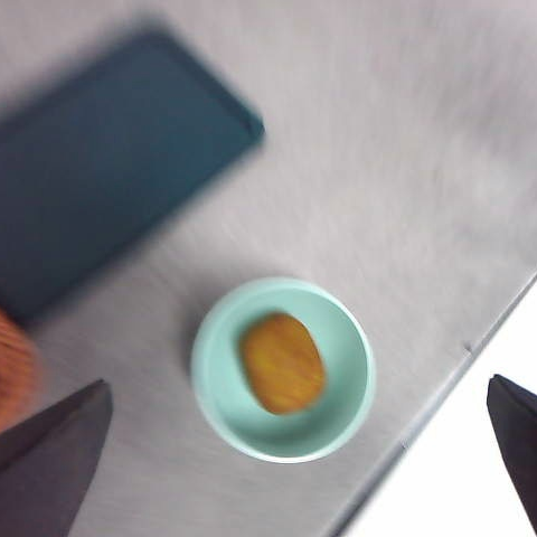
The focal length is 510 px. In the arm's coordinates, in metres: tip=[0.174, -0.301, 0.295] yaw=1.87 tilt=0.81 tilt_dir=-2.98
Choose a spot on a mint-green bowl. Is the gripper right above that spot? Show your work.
Mint-green bowl: at (307, 435)
Going straight down, the gripper lands at: (253, 471)
Offset right in the image ≈ 0.036 m
Offset up in the image ≈ 0.020 m
Image right, in the arm's axes = (cos(yaw), sin(yaw)) = (cos(1.87), sin(1.87)) = (-0.295, 0.956)
Image up, in the arm's axes = (-sin(yaw), cos(yaw)) = (-0.956, -0.295)
Move = offset right × image right + offset up × image up = 0.036 × (-0.295, 0.956) + 0.020 × (-0.956, -0.295) = (-0.030, 0.029) m
New position = tip + move = (0.174, -0.301) + (-0.030, 0.029) = (0.144, -0.272) m
Distance to move = √((-0.030)² + 0.029²) = 0.042 m
Lined up (within 0.02 m)? 0.042 ≥ 0.02, so no
